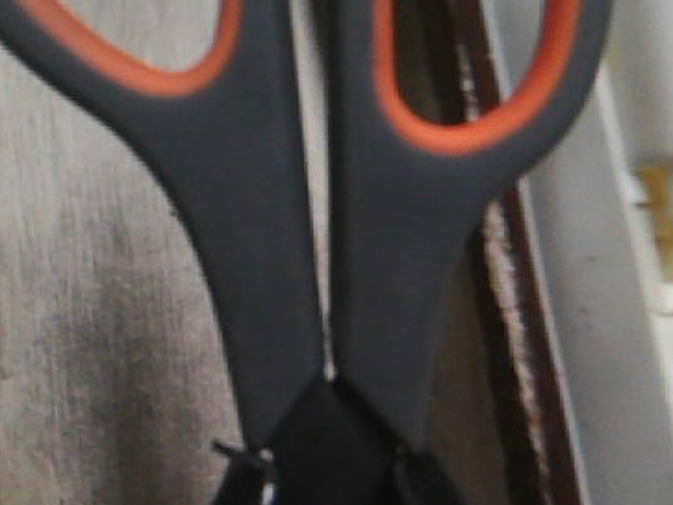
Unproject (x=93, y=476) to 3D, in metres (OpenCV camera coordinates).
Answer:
(-0.057, 0.053, 0.213)

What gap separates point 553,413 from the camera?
186 mm

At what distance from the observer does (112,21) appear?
9.27 inches

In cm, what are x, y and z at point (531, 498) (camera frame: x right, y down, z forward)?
(4.0, 5.0, 18.6)

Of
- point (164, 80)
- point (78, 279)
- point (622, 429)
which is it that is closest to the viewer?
point (164, 80)

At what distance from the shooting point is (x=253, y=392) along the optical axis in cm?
10.7

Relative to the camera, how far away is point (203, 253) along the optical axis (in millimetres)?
104

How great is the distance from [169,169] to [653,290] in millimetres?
106

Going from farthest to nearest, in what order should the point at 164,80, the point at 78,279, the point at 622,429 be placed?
the point at 78,279
the point at 622,429
the point at 164,80

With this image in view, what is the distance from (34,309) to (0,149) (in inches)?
1.55

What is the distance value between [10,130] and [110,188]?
27 millimetres

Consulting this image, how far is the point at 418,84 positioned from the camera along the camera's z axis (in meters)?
0.203

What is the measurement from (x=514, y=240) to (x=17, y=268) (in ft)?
0.380

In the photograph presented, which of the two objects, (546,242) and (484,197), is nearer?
(484,197)

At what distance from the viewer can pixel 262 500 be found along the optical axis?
0.328ft

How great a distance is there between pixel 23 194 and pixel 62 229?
1.2 cm

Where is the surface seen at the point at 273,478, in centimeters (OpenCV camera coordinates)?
(-0.8, 2.7, 10.8)

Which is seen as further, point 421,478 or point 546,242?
point 546,242

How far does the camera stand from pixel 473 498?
19.1cm

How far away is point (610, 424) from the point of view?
17.9cm

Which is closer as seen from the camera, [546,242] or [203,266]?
[203,266]

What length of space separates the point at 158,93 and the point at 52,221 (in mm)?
131

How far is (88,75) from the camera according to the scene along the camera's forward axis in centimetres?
10.0
